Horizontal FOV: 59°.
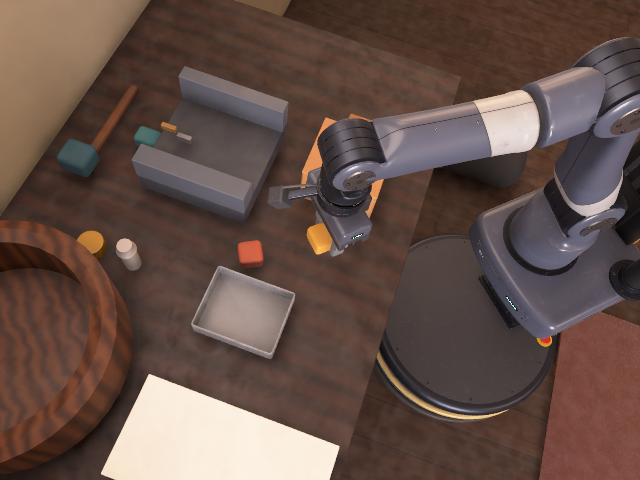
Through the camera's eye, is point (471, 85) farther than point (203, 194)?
Yes

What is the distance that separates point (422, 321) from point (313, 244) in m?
0.949

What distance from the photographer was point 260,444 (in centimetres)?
88.3

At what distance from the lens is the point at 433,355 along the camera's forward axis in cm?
167.0

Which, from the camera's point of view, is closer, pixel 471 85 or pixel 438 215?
pixel 438 215

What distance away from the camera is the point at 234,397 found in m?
0.958

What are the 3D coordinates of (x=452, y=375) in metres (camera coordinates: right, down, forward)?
(0.390, 0.398, 1.650)

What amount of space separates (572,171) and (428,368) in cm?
92.1

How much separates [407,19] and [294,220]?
184.4cm

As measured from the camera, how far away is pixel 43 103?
3.489 ft

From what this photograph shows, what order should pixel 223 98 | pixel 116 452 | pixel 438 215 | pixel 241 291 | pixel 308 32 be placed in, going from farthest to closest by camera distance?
1. pixel 438 215
2. pixel 308 32
3. pixel 223 98
4. pixel 241 291
5. pixel 116 452

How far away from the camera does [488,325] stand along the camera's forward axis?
1.727 meters

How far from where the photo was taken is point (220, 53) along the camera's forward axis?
1274 millimetres

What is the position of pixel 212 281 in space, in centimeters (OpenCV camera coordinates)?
(-19.2, 7.4, 100.1)

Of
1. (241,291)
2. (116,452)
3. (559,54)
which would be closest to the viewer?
(116,452)

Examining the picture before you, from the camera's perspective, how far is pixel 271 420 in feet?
2.956

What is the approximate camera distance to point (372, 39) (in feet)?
8.295

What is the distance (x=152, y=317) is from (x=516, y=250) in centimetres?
72.2

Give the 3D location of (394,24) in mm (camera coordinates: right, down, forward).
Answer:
(343, -992, 2581)

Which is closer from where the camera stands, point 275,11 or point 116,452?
point 116,452

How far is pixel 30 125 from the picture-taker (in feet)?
3.440

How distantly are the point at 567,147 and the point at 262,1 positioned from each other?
5.349 ft

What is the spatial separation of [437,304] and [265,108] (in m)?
0.923
